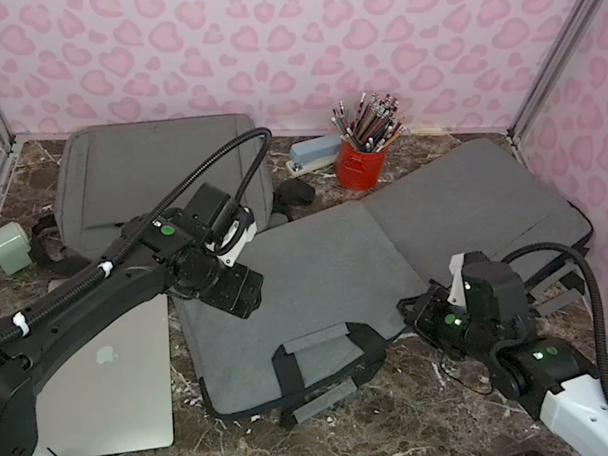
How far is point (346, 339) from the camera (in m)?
0.84
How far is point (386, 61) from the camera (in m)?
1.13
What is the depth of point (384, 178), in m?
1.15
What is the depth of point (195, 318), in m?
0.91
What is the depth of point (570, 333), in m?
0.93
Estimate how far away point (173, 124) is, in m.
1.19
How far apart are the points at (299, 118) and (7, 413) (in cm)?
93.1
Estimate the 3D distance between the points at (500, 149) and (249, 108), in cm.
56.6
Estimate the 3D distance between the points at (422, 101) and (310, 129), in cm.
25.7
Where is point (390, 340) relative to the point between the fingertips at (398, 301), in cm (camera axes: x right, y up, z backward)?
-2.0, -5.3, 2.6
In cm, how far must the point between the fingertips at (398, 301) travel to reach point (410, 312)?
9.6
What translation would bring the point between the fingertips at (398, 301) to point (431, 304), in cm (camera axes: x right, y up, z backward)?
1.3, 1.9, 10.4
